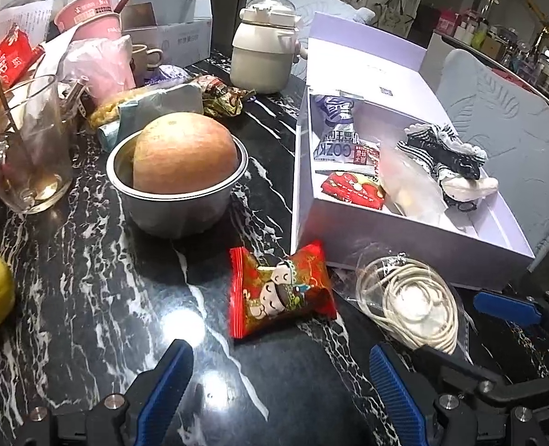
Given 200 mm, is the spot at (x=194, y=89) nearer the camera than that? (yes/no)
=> no
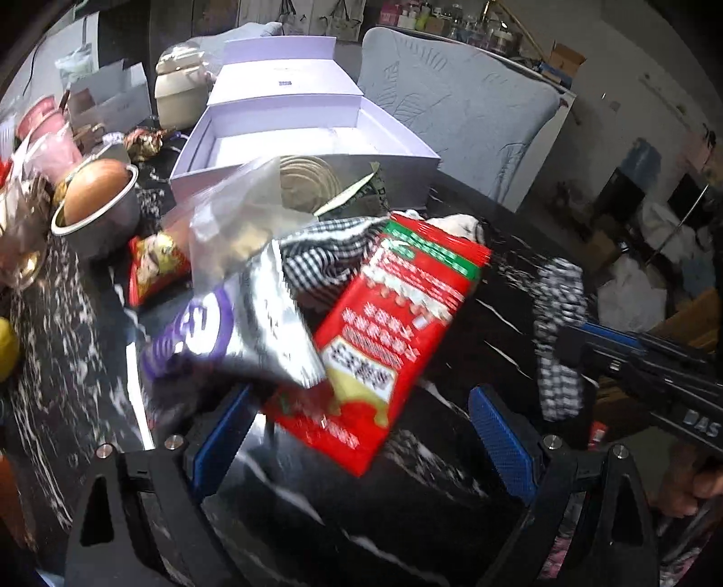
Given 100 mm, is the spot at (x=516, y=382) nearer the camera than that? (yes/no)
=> no
